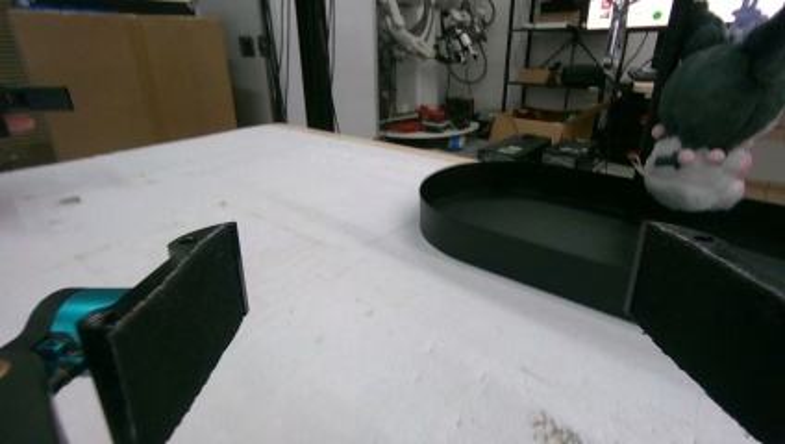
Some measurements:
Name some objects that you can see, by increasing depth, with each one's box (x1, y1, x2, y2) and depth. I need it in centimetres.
gray plush toy: [639, 4, 785, 211]; 22.5 cm
black oval tray: [420, 163, 785, 318]; 30.3 cm
large cardboard box: [9, 9, 235, 161]; 169.5 cm
large cardboard box: [489, 102, 609, 144]; 257.1 cm

